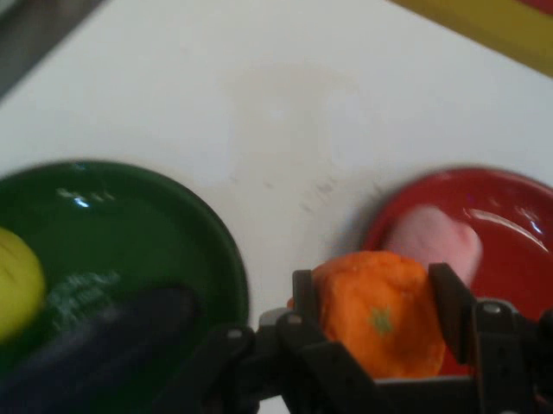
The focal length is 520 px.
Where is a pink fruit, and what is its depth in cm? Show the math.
Location: (436, 241)
Edges: (397, 221), (479, 260)
Size in the image = sqrt((479 - 397)**2 + (260 - 221)**2) = 91 px
Physical size ~ 6.2 cm
Depth = focal length * physical size / size in the image = 520 * 6.2 / 91 = 35.4 cm
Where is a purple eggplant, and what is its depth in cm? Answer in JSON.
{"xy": [96, 344], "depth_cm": 30.2}
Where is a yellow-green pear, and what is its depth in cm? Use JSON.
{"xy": [15, 292], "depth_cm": 30.6}
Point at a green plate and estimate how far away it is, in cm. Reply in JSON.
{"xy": [130, 224], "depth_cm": 38.8}
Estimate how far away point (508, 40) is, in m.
0.579
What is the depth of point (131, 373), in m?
0.304
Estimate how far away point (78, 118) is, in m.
0.426
